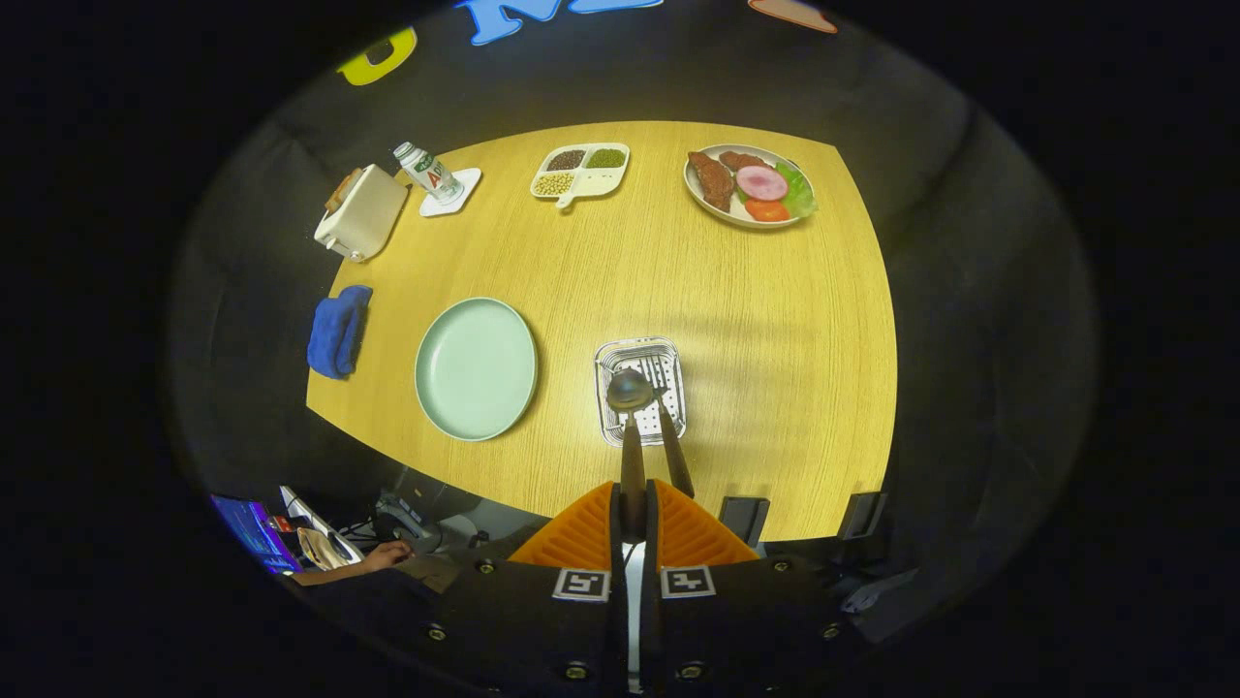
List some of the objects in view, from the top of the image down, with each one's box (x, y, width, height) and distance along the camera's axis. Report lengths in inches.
plate of food: [684, 143, 133, 86]; 14.3 in
white divided dish: [530, 143, 101, 66]; 16.9 in
red tomato slice: [745, 199, 45, 23]; 14.3 in
light green plate: [415, 298, 122, 143]; 15.9 in

